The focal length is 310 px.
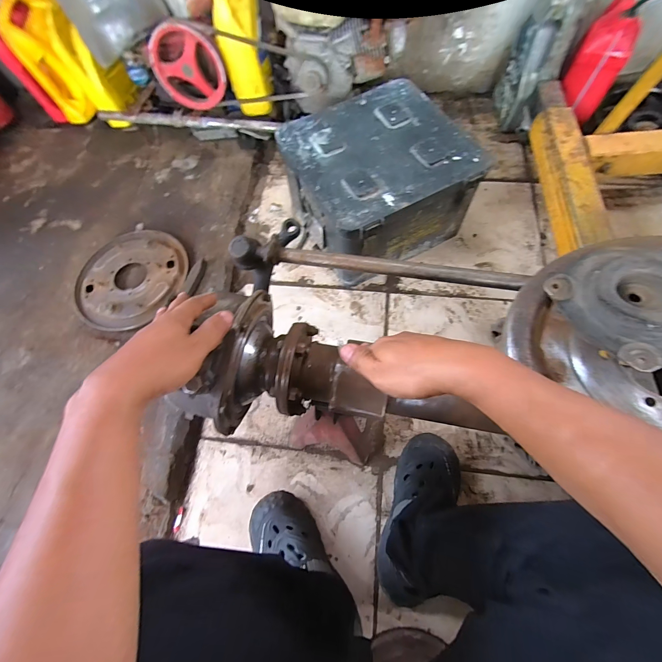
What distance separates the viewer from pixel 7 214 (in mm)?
872

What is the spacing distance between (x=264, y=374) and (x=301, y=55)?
32.12 inches

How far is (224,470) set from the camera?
63.9 cm

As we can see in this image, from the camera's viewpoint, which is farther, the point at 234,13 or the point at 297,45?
the point at 297,45

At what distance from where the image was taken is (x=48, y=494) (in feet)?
0.654

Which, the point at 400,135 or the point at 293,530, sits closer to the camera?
the point at 293,530

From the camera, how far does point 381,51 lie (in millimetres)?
752

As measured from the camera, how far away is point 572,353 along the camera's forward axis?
1.144ft

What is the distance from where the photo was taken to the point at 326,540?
0.584m

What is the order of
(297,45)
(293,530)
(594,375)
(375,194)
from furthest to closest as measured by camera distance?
1. (297,45)
2. (375,194)
3. (293,530)
4. (594,375)

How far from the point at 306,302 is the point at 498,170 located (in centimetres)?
68.5

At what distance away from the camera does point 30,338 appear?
2.466 ft

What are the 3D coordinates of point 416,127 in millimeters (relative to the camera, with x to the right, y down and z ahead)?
(194, -461, 703)

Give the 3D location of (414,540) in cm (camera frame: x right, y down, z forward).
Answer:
(12.0, 30.2, 44.5)

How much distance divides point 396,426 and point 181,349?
518 mm

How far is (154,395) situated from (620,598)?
0.362 m

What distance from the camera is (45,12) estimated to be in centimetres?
80.0

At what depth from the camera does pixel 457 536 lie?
1.347 feet

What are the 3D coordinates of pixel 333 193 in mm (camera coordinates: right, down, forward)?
(6, -285, 642)

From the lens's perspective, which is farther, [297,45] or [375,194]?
[297,45]

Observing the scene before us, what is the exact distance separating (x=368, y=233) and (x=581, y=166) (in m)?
0.516

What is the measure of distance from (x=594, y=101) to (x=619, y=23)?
5.73 inches

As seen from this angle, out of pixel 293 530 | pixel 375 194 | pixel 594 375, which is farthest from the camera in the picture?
pixel 375 194
